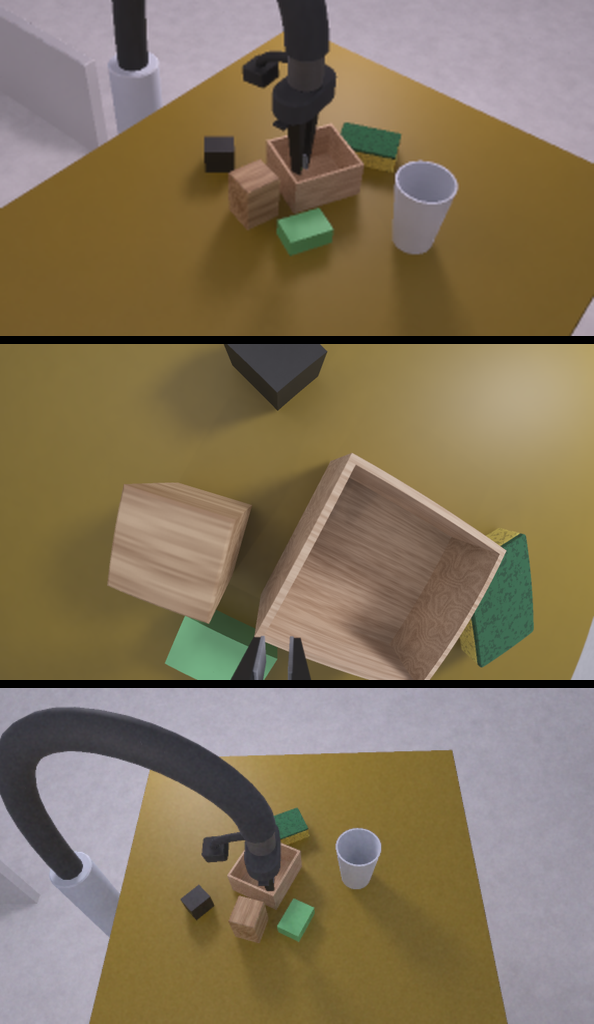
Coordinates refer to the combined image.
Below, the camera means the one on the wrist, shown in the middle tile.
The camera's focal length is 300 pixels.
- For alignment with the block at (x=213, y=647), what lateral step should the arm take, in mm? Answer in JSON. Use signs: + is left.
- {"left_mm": 46}
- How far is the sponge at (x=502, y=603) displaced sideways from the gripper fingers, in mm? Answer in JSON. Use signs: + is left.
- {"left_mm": -162}
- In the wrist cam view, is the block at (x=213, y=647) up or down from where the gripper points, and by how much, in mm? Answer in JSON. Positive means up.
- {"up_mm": -33}
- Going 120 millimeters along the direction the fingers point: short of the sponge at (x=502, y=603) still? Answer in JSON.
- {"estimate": false}
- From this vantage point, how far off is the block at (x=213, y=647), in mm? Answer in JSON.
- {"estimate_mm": 175}
